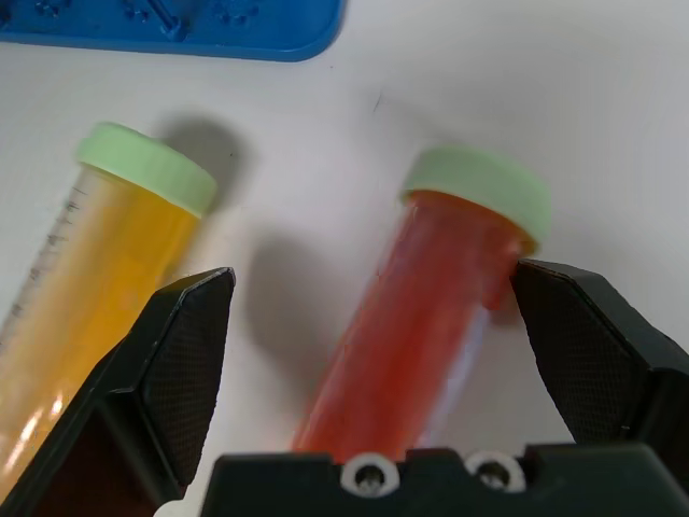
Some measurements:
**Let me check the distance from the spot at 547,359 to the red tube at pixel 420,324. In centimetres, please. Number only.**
2.6

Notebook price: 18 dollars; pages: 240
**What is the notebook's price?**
18 dollars

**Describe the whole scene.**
Two clear tubes with pale green caps lie on a white surface, one holding something red and the other something yellow-orange. Black gripper fingers reach in from the bottom, on either side of the red tube. Part of a blue plastic object is visible at the top left.

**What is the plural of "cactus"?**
Cacti or cactuses

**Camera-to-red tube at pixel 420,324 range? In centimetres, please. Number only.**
9.1

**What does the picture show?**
Two capped plastic tubes, one with red contents and one with yellow-orange contents, lie on a white surface near black gripper fingers.

